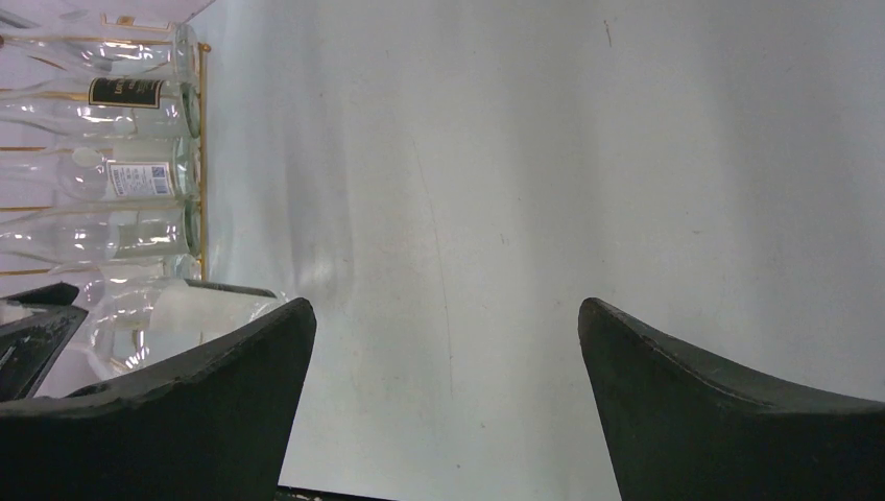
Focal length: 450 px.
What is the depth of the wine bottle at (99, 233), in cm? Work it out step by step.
True size ≈ 7.3 cm
Edges: (97, 203), (101, 261)
Size in pixels = sqrt((101 - 97)^2 + (261 - 203)^2) = 58 px
Distance from the camera = focal length * true size / size in pixels = 450 * 7.3 / 58 = 56.6 cm
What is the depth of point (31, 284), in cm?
55.7
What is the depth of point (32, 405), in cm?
6.4
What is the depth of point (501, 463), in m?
0.38
